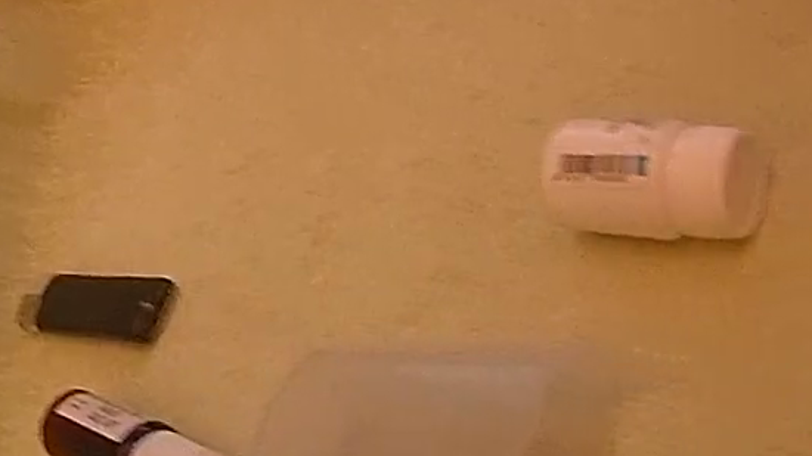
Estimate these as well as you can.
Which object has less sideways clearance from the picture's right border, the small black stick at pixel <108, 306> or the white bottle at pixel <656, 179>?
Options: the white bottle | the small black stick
the white bottle
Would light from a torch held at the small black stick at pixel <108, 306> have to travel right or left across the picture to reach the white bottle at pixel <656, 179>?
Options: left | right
right
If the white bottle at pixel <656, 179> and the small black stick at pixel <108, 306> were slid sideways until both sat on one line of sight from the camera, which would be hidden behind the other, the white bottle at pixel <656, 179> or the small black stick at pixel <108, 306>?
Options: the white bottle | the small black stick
the small black stick
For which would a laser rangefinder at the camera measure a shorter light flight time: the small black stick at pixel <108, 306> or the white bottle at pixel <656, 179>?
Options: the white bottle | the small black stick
the white bottle
